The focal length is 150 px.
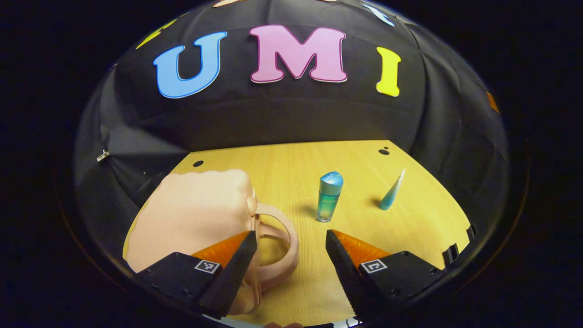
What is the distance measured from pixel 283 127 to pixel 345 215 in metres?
0.446

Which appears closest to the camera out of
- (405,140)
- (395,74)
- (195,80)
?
(195,80)

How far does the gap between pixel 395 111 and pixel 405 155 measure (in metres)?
0.262

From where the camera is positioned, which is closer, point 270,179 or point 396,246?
point 396,246

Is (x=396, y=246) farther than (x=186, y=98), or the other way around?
(x=186, y=98)

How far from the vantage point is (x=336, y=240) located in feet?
0.374

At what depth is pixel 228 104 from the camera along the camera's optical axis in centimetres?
47.2

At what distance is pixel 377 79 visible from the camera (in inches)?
17.98

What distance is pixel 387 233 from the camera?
26.6cm

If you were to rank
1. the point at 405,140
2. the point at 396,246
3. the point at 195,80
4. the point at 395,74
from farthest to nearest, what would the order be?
the point at 405,140
the point at 395,74
the point at 195,80
the point at 396,246

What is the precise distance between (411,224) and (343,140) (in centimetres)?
52.3

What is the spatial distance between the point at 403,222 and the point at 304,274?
11.27 inches

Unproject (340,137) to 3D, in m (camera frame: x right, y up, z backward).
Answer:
(0.216, 0.158, -0.654)

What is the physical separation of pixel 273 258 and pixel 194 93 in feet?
2.129

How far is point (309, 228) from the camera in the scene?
0.305 metres

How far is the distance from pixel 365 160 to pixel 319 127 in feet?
0.809

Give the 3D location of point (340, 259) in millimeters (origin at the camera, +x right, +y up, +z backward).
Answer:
(35, -79, -87)

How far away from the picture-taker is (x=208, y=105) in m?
0.456

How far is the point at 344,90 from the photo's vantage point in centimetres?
49.2

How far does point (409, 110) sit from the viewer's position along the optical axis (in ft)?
1.857

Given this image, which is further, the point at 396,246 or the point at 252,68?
the point at 252,68

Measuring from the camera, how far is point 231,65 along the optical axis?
0.362 meters

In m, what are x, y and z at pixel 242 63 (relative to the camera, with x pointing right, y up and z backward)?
(-0.180, 0.410, -0.365)
